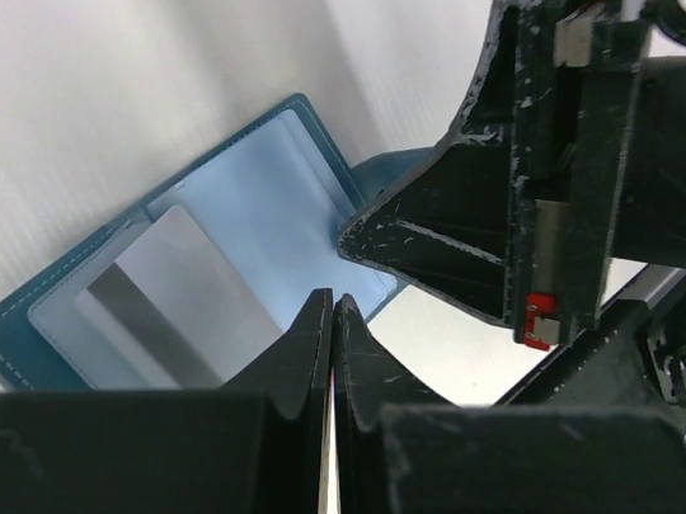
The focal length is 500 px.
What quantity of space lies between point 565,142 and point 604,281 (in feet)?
0.124

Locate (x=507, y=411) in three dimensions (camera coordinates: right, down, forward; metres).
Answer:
(0.011, 0.010, 0.034)

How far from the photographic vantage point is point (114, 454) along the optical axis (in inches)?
1.24

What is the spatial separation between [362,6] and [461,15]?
6.2 cm

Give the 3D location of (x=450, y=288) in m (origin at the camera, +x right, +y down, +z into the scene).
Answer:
(0.039, 0.011, 0.180)

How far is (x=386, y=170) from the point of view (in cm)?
21.8

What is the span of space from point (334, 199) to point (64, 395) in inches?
7.28

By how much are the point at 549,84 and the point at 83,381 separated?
0.150m

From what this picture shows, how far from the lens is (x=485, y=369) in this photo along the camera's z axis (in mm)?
277

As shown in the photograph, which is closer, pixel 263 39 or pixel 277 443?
pixel 277 443

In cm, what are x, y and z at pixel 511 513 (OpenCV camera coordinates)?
(1.0, 1.5, 3.0)

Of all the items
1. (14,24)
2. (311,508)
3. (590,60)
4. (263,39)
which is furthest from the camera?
(263,39)

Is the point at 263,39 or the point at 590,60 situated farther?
the point at 263,39

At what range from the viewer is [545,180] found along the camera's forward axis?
13.4 centimetres

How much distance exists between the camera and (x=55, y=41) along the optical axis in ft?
0.538

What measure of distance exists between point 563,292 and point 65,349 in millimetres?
141

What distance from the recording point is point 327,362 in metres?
0.094

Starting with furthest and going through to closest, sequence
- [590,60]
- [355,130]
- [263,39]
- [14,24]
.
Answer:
1. [355,130]
2. [263,39]
3. [14,24]
4. [590,60]

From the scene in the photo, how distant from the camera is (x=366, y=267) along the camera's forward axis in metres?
0.207

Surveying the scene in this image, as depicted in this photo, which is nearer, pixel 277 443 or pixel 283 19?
pixel 277 443

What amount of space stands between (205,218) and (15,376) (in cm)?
8.0

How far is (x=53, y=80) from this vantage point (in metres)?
0.164

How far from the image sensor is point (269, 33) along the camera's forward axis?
203 millimetres
